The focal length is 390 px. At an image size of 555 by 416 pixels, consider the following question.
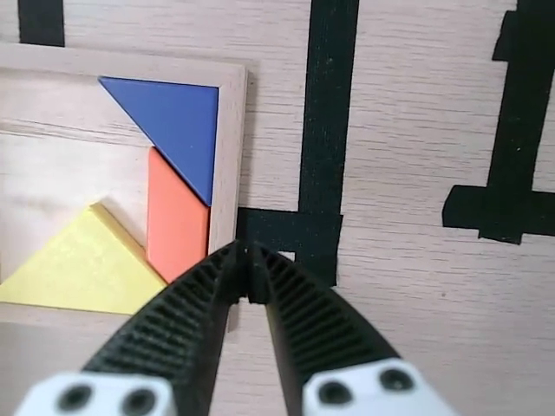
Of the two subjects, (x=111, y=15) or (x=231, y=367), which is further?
(x=231, y=367)

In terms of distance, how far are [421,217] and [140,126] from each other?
125 millimetres

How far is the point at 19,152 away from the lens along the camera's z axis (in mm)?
172

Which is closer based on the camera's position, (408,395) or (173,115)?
(408,395)

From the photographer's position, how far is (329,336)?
9.1 cm

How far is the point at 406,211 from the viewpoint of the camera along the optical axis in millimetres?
170

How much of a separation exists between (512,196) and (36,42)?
0.683ft

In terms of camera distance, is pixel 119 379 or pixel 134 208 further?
pixel 134 208

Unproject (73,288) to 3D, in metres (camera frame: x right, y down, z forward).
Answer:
(-0.088, 0.038, 0.175)

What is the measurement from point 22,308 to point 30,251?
0.085ft

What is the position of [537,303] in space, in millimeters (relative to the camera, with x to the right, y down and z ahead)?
(118, 45, 176)

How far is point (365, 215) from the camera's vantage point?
0.562 feet

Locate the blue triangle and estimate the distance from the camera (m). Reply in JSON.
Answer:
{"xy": [174, 120], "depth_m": 0.160}

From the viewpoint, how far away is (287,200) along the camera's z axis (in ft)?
0.563

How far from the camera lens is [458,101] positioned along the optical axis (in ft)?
0.525

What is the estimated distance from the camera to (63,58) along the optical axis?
15.8cm

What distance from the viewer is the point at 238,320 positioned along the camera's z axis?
0.184m

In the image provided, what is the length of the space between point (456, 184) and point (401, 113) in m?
0.038
